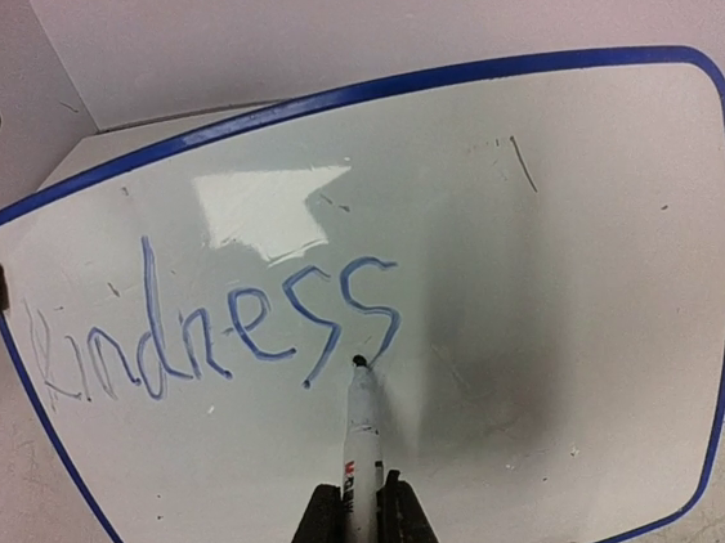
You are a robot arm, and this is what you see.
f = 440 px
Operator: Guess how far pixel 341,306 is from the lens. Tell me briefly.
Robot: The distance from the camera to pixel 341,306 is 5.4 inches.
Operator: Distance to pixel 277,63 exceeds distance to the marker seen at 365,440 by how much? Answer in a sentence.
Robot: The difference in camera distance, pixel 277,63 minus the marker seen at 365,440, is 18.2 inches.
Operator: Range to the whiteboard seen at 563,254? Answer in a sentence.
Robot: The picture puts the whiteboard seen at 563,254 at a depth of 5.1 inches.
Operator: Work out whether pixel 280,71 or pixel 508,107 is the more distant one. Answer in a sentence.
Robot: Of pixel 280,71 and pixel 508,107, the one sitting further away is pixel 280,71.
